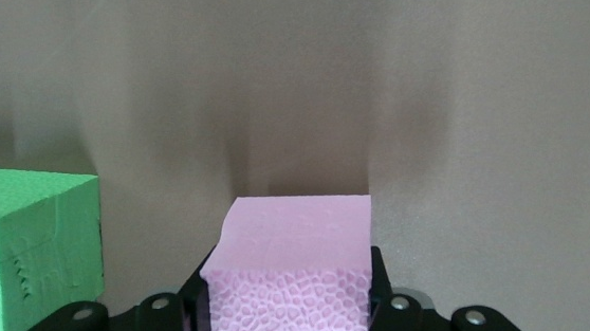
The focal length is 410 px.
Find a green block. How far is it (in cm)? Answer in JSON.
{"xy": [40, 264], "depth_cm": 16.6}
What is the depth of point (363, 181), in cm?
18.8
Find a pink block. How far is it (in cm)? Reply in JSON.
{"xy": [288, 271], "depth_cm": 12.9}
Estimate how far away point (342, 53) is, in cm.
18.1
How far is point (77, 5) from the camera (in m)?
0.188
